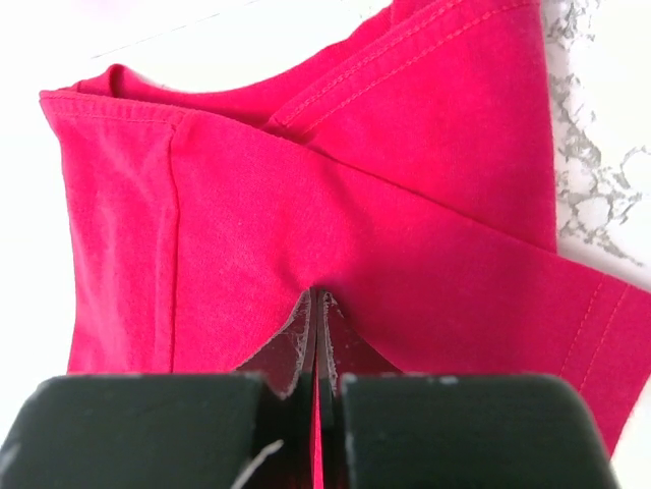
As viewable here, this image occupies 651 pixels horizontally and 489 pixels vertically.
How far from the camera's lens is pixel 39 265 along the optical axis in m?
0.237

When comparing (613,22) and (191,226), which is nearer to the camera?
(613,22)

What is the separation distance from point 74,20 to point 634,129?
24.1 centimetres

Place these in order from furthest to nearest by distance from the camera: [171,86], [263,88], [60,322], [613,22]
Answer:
[60,322] → [171,86] → [263,88] → [613,22]

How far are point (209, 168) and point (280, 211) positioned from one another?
0.039m

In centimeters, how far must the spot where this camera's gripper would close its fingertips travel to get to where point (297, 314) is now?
3.2

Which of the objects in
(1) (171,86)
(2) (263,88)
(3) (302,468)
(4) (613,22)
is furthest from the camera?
(1) (171,86)

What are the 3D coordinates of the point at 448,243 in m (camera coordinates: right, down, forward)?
(0.041, 0.000, 0.131)

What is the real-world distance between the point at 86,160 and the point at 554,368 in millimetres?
218

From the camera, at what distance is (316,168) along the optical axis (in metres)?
0.146

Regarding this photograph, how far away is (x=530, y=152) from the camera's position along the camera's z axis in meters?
0.121

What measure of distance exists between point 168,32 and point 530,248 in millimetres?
183

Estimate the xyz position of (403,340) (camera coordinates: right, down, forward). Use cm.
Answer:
(2.8, 3.4, 14.1)

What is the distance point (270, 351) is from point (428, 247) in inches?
2.72

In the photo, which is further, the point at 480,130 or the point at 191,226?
the point at 191,226

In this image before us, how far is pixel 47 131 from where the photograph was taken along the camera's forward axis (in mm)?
228

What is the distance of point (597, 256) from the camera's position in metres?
0.117

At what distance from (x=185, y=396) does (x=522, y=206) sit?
4.68 inches

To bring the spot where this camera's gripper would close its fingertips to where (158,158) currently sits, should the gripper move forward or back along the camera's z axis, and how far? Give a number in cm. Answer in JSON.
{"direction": "forward", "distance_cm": 2.4}

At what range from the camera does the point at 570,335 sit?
119 mm

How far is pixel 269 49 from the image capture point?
164mm

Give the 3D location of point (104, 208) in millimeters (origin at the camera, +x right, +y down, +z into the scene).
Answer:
(-108, -18, 195)

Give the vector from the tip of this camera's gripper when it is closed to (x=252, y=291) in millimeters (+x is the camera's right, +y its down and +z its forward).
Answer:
(-27, -2, 11)

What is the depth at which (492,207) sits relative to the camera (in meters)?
0.127

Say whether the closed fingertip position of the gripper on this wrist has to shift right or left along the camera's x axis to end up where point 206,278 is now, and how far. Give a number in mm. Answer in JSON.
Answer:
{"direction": "left", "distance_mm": 48}

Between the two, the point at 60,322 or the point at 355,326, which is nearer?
the point at 355,326

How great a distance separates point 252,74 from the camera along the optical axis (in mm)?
168
